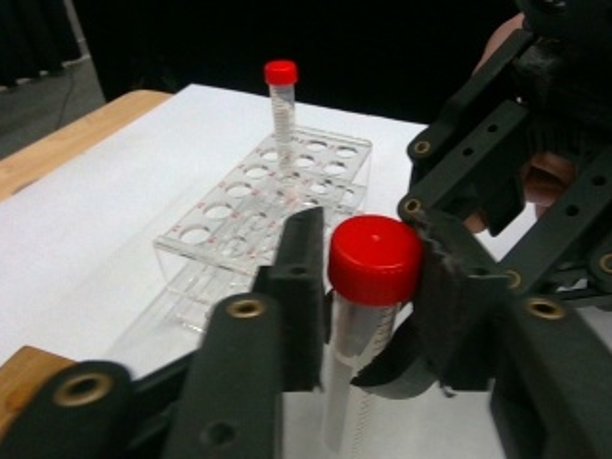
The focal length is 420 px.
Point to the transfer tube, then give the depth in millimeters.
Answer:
[366, 295], 88 millimeters

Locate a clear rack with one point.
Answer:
[261,192]

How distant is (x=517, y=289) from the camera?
0.315 ft

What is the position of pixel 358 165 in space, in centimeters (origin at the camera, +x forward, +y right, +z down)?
(29.1, 3.7, -4.5)

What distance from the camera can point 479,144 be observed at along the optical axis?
0.125 meters

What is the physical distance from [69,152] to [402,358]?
49.3 centimetres

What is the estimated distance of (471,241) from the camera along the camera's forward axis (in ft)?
0.256

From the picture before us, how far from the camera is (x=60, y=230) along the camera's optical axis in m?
0.348

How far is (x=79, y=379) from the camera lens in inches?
2.36

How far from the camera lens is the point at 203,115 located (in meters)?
0.506

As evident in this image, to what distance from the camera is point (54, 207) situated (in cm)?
37.1

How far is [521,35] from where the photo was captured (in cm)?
12.9

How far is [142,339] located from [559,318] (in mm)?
255

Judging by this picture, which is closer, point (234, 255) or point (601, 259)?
point (601, 259)

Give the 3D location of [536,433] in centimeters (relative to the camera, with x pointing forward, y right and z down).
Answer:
(6.1, 3.5, 3.1)

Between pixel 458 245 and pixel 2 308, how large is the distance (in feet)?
1.038

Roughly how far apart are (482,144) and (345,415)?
0.304 feet

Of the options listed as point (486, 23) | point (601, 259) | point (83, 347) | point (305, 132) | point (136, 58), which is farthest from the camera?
point (136, 58)
